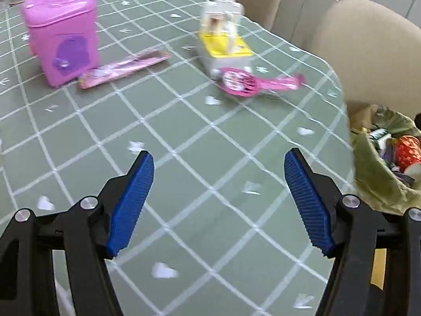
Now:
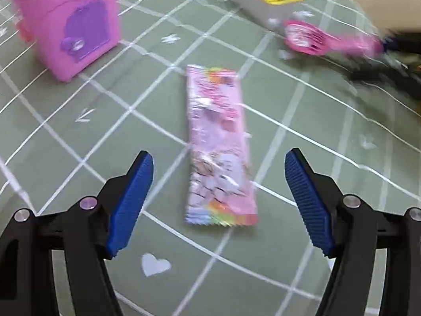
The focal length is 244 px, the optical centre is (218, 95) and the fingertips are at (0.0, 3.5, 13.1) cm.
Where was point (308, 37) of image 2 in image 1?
[242, 82]
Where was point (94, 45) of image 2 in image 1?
[75, 66]
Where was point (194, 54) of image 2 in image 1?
[136, 87]
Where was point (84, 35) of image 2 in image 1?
[69, 59]
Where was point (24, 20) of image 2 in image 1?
[31, 41]
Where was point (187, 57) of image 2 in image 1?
[130, 88]
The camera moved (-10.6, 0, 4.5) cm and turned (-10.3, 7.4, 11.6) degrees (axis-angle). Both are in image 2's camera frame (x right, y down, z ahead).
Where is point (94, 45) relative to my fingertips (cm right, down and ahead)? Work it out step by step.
Same point in image 1: (75, 66)
Lens distortion: too large to triangulate
Depth ≈ 15.7 cm
Right of the camera ≈ -8.9 cm
Down from the camera ≈ -3.5 cm
Offset = (right, down, depth) − fingertips = (-8.9, -3.5, 15.7) − (0.0, 3.5, 13.1) = (-8.9, -7.0, 2.6) cm
If I closed now, would that point be between the fingertips? no
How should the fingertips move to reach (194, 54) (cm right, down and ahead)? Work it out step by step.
Same point in image 1: (136, 87)
Lens distortion: small
Corrected for the turn = (136, 87) rotated by (10.3, -7.4, -11.6) degrees = (93, 62)
Disparity in x = 93 − 194 = -101 px
Pixels from centre = 93 − 218 = -125 px
Depth = (focal length × move right − pixels from centre × move ahead) ÷ disparity = (244 × (-10.6) − (-125) × 4.5) ÷ (-101) = (-2586.4 − (-562.5)) ÷ (-101) = -2023.9 ÷ (-101) = 20.0 cm
Right of the camera = (x − centre x) × depth ÷ focal length = (194 − 218) × 20.0 ÷ 244 = -2.0 cm
Down from the camera = (y − centre y) × depth ÷ focal length = (54 − 95) × 20.0 ÷ 244 = -3.4 cm
Offset = (right, down, depth) − fingertips = (-2.0, -3.4, 20.0) − (0.0, 3.5, 13.1) = (-2.0, -6.9, 6.9) cm
If I closed now, would that point be between the fingertips? no
